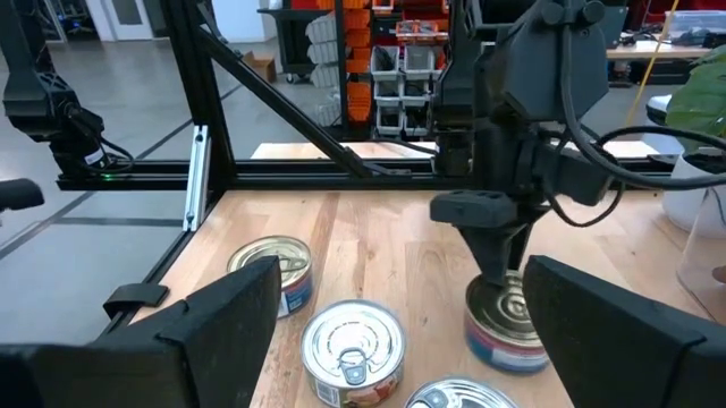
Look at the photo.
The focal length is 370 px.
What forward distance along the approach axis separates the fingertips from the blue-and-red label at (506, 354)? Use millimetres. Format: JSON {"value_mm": 138}
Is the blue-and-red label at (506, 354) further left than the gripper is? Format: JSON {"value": false}
